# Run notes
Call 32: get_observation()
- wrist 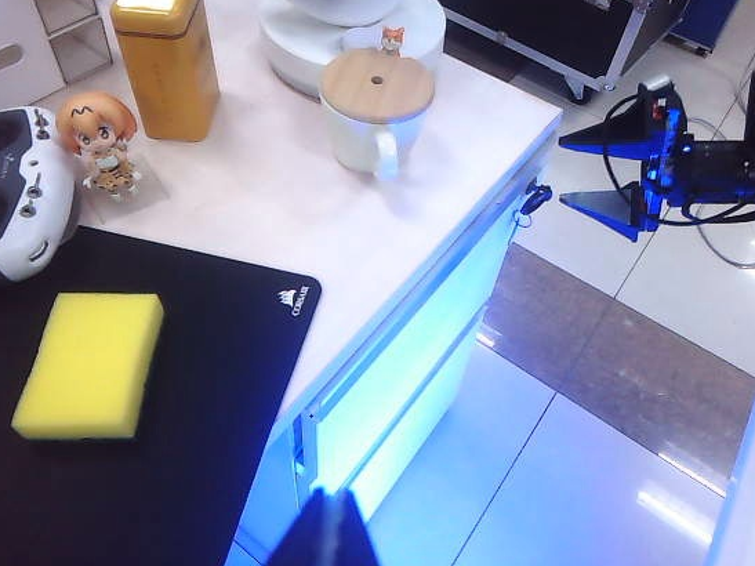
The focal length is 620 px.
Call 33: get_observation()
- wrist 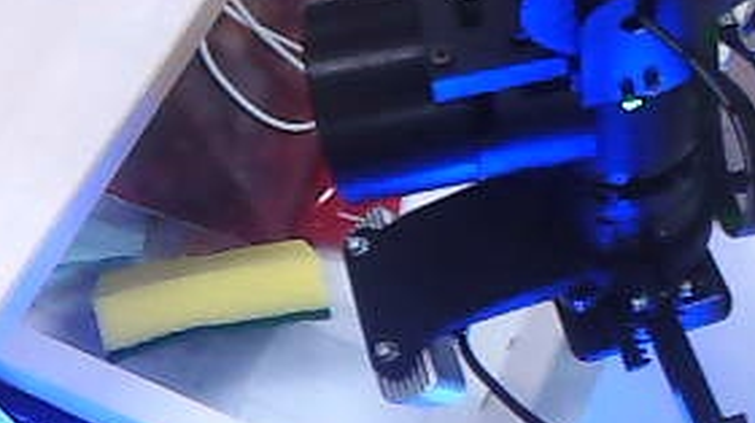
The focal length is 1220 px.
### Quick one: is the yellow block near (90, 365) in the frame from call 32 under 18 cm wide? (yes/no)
Yes.

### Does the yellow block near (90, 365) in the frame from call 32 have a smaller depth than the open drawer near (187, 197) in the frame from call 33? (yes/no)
Yes.

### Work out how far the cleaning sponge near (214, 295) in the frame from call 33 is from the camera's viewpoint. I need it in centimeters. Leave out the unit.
56.3

